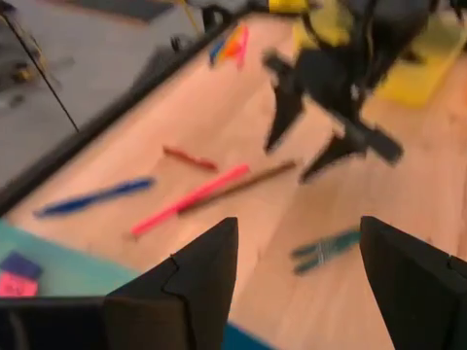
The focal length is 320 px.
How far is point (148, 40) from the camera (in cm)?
241.8
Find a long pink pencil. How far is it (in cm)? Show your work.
Location: (237, 171)
Edge pixels: (132, 233), (247, 165)
Span in pixels = sqrt((247 - 132)^2 + (233 - 165)^2) = 134 px
True span ≈ 15.9 cm
Depth = focal length * true span / span in pixels = 320 * 15.9 / 134 = 38.0 cm
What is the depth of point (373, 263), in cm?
9.5
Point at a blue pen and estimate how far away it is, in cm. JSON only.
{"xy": [131, 186], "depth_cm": 39.1}
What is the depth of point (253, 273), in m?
0.321
